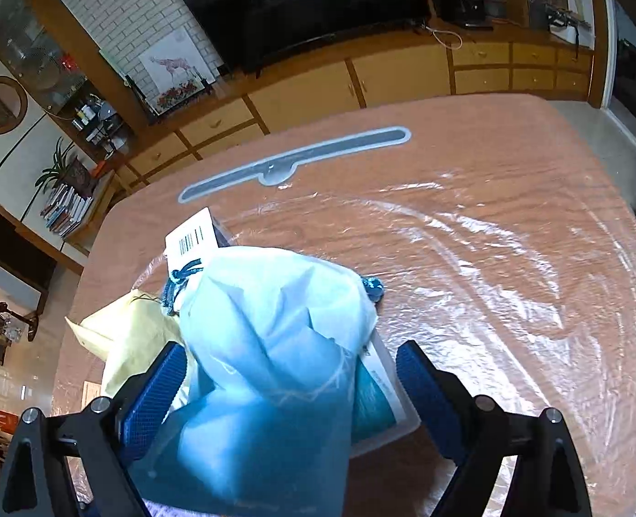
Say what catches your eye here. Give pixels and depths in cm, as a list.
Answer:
- blue bag (271, 376): 9.9 cm

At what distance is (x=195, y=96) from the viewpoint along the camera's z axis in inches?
57.44

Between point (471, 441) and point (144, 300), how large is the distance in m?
0.182

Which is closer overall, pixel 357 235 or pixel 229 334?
pixel 229 334

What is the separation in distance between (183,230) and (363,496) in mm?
225

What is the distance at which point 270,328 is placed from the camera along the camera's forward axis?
0.369ft

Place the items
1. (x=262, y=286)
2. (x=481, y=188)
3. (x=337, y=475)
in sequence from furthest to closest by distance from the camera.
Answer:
(x=481, y=188) > (x=262, y=286) > (x=337, y=475)

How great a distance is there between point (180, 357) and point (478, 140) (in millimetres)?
285

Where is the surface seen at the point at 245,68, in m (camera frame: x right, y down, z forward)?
(-0.393, -1.113, 1.323)

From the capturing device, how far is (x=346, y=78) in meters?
1.294

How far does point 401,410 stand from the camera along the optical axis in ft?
0.380

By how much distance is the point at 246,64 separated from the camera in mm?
1302

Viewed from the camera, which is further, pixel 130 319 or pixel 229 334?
pixel 130 319

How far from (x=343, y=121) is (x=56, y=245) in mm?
2013

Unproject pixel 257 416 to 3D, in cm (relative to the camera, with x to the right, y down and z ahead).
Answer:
(-2.0, 5.5, 8.5)

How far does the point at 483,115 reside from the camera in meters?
0.234

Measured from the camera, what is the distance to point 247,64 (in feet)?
4.258

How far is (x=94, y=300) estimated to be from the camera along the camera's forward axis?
285 millimetres
